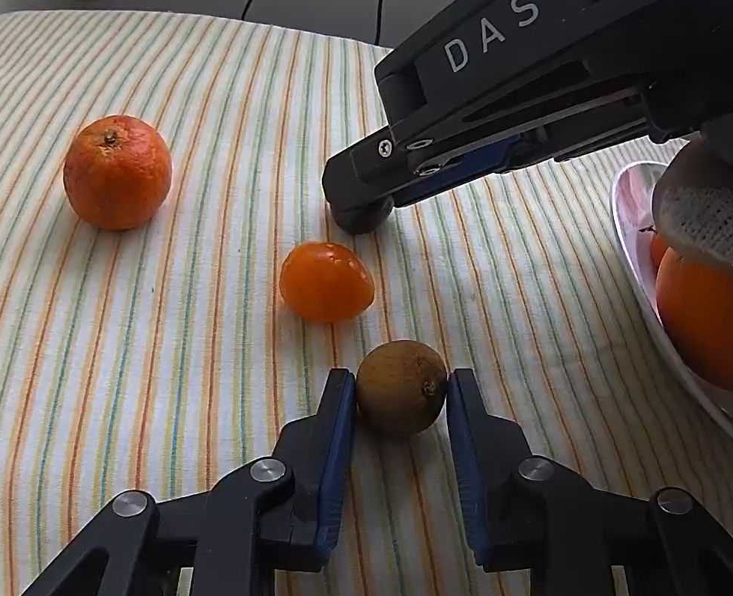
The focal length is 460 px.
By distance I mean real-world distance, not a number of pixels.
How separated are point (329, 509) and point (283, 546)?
12mm

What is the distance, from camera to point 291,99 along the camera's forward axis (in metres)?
0.20

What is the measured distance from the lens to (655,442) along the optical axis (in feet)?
0.47

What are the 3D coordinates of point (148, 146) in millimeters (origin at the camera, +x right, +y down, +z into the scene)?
(-71, -47, 131)

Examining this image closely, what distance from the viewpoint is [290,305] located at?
0.448 ft

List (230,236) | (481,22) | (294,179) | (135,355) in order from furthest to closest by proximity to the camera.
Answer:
(294,179), (230,236), (135,355), (481,22)

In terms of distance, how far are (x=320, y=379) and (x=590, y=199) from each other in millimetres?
178

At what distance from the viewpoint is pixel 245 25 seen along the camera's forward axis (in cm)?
23.9

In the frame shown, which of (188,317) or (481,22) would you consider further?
(188,317)

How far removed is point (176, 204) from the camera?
0.15m

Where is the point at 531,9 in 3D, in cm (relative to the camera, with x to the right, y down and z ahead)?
(2.5, -4.5, 5.8)

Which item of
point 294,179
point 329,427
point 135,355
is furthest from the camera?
point 294,179

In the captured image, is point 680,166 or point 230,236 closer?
point 680,166

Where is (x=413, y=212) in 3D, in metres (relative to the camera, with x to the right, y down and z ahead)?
(0.019, -0.034, 0.181)

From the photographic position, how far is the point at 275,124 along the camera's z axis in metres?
0.19

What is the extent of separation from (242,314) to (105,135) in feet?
0.24

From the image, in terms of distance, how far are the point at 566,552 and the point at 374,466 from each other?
68mm

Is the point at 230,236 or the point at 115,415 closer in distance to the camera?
the point at 115,415

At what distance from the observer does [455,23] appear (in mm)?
70

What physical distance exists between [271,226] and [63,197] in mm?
83

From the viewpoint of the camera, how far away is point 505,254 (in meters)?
0.18

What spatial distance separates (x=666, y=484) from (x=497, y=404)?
76 mm

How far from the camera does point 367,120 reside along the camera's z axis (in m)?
0.21
